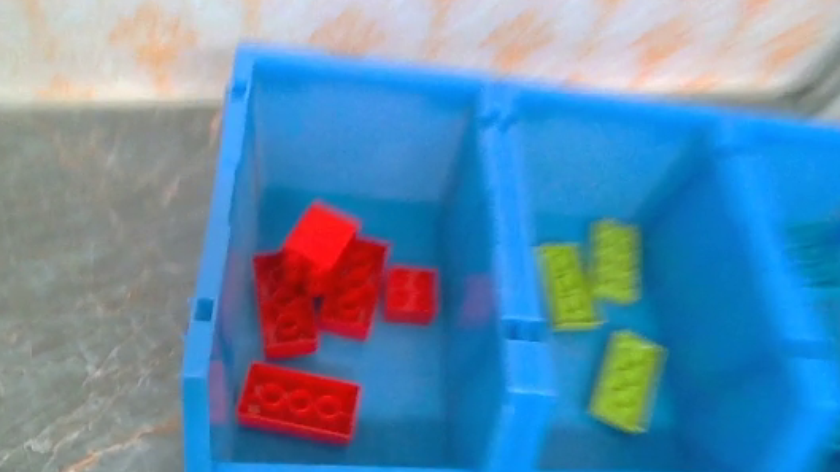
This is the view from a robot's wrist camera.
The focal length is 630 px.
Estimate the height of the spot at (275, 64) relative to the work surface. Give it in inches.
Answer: roughly 4.3 in
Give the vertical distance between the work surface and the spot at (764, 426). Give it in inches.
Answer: roughly 3.1 in
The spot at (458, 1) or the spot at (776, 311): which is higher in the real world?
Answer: the spot at (776, 311)
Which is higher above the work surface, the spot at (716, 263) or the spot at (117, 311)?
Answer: the spot at (716, 263)
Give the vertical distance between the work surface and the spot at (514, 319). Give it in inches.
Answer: roughly 4.4 in
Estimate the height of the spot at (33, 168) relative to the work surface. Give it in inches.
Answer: roughly 0.0 in
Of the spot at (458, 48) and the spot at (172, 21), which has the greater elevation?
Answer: the spot at (172, 21)
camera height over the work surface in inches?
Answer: roughly 14.2 in
